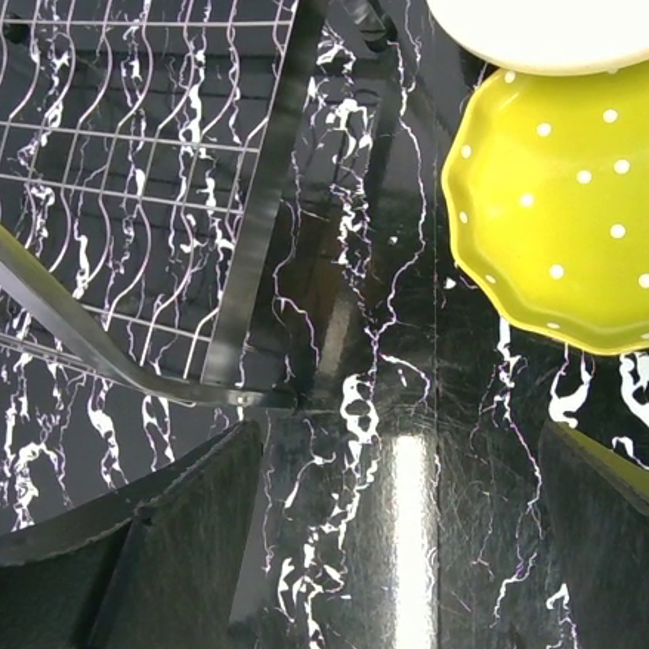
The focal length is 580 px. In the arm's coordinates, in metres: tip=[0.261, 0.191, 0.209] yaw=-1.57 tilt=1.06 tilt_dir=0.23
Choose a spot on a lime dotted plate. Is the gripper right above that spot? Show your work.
Lime dotted plate: pixel (636, 192)
Going straight down, the gripper lands at: (531, 442)
Error right in the picture ~ 0.065 m
Error up in the picture ~ 0.134 m
Picture right, in the arm's axes = (cos(yaw), sin(yaw)) = (cos(-1.57), sin(-1.57)) = (0.001, -1.000)
Picture up, in the arm's axes = (-sin(yaw), cos(yaw)) = (1.000, 0.001)
Move = error right * picture right + error up * picture up = 0.065 * (0.001, -1.000) + 0.134 * (1.000, 0.001) = (0.134, -0.065) m
New position = tip + move = (0.261, 0.191) + (0.134, -0.065) = (0.395, 0.126) m
Distance to move = sqrt(0.134**2 + (-0.065)**2) = 0.149 m
Lined up (within 0.02 m)? 0.149 >= 0.02, so no
